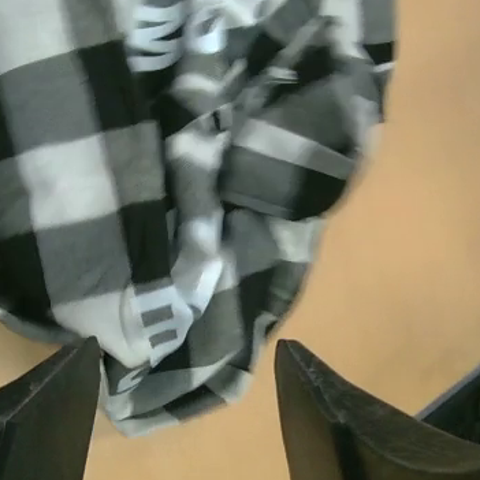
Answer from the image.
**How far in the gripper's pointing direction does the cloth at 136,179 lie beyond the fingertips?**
0.104m.

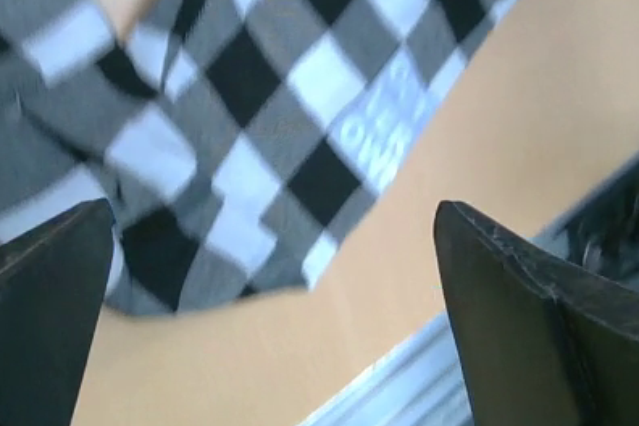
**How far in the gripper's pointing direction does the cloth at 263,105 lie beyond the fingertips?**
0.123m.

